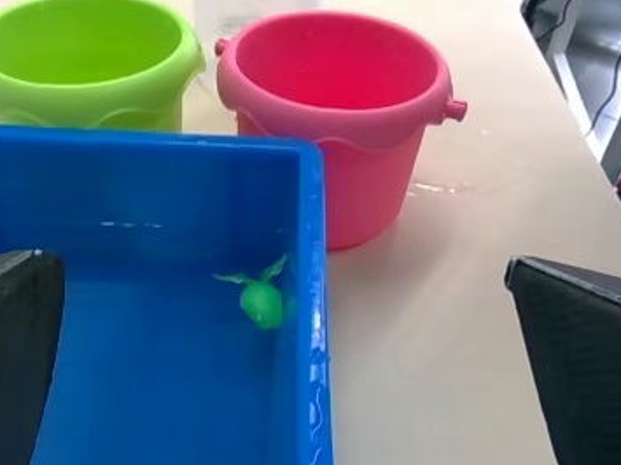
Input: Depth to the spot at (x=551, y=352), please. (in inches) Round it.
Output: around 4 in
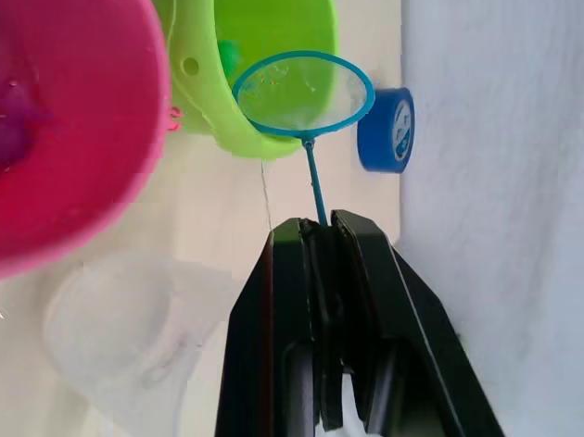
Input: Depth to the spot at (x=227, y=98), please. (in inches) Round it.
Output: around 6 in
